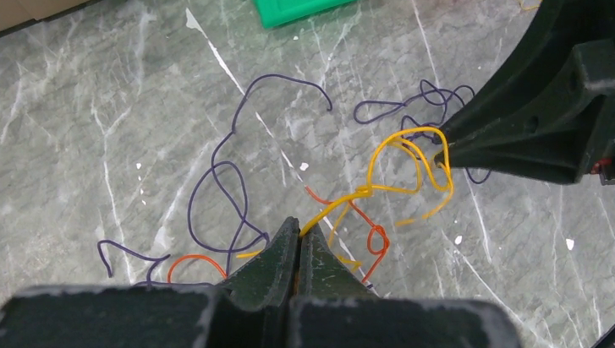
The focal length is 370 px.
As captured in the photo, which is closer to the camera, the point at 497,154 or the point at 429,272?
the point at 497,154

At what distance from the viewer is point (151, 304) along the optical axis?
0.033 metres

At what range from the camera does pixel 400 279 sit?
284mm

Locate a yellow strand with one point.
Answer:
(402,135)

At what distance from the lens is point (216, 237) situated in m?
0.277

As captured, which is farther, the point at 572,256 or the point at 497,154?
the point at 572,256

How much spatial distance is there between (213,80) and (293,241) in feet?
0.769

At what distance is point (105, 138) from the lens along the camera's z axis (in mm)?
287

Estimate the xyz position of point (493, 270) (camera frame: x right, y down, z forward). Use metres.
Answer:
(0.155, 0.081, 0.295)

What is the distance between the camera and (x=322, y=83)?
324 millimetres

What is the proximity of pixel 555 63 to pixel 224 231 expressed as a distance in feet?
0.761

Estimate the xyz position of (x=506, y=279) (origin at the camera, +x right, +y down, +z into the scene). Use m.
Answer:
(0.166, 0.088, 0.295)

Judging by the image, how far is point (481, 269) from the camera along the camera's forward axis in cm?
29.4

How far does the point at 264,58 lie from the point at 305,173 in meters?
0.110

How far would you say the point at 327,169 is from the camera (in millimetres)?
302

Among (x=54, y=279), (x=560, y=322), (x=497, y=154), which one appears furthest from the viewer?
(x=560, y=322)

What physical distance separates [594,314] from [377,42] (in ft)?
0.999

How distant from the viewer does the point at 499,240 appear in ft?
0.996
